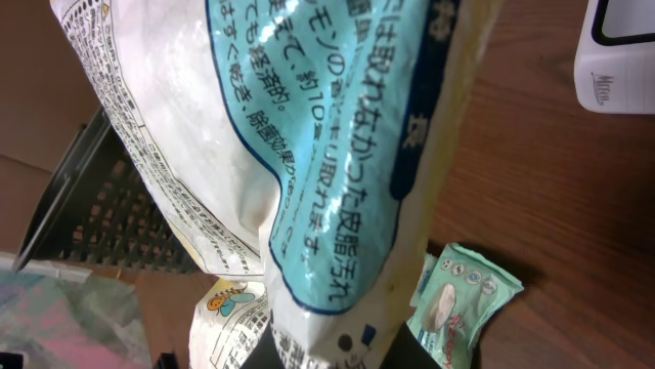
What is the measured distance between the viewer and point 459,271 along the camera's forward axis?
0.962 ft

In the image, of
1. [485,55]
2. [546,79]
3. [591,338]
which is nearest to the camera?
[591,338]

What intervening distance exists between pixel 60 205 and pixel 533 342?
0.54 m

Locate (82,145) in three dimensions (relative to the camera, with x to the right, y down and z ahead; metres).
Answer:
(-0.417, -0.065, 0.566)

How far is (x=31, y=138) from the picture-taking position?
27.39 inches

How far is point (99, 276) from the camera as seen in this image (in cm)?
83.4

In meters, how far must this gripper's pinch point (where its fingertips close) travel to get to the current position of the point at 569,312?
0.25

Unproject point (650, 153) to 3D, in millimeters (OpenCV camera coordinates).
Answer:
(257, -23, 260)

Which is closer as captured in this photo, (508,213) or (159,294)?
(508,213)

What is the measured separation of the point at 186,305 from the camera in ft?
2.10

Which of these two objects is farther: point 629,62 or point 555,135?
point 555,135

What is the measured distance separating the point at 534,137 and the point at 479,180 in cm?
6.5

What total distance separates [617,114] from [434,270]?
8.21 inches

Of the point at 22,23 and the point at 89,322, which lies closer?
the point at 22,23

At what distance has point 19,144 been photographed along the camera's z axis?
2.268 ft

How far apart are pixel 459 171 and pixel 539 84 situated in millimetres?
121

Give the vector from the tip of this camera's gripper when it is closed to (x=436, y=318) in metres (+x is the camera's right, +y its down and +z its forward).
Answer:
(0.097, 0.082, 0.191)

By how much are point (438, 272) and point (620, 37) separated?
23.4 centimetres

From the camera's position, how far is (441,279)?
0.986 feet

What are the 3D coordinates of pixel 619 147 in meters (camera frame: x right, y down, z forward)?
(0.247, -0.030, 0.275)

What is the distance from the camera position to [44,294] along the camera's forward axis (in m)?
0.79

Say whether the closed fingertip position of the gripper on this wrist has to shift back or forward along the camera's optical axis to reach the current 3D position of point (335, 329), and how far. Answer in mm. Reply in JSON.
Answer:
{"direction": "back", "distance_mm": 35}

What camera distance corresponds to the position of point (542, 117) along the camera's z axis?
1.074 ft

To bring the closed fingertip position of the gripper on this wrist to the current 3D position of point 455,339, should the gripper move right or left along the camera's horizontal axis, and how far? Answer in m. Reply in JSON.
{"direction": "right", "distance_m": 0.109}

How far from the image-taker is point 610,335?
0.23m

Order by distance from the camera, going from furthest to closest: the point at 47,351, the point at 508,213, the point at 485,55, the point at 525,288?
the point at 47,351 > the point at 485,55 > the point at 508,213 > the point at 525,288

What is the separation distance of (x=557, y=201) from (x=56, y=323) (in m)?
1.07
